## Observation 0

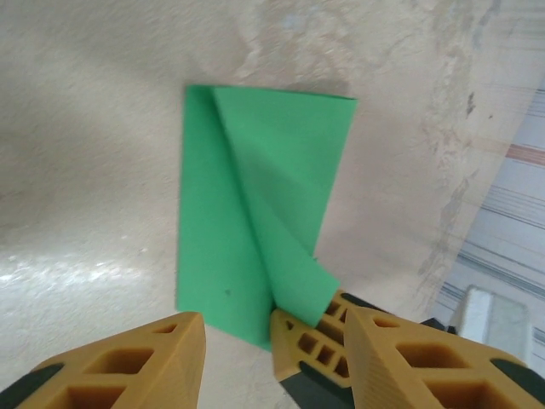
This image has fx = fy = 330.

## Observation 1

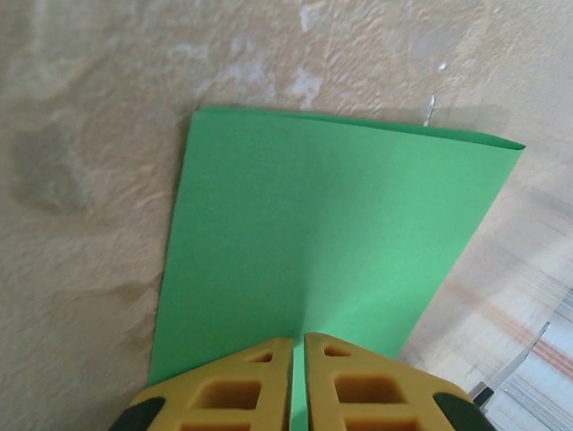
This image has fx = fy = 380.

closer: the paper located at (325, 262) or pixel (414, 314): paper located at (325, 262)
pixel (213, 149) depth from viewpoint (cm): 5
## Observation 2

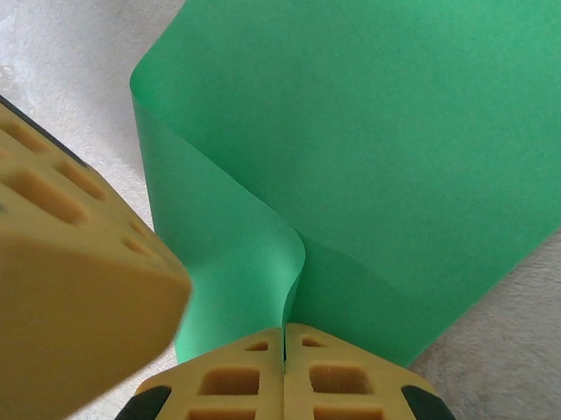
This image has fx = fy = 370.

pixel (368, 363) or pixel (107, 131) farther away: pixel (107, 131)
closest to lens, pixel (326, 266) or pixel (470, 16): pixel (470, 16)
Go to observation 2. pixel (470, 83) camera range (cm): 7
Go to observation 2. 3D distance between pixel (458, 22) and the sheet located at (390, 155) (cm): 3
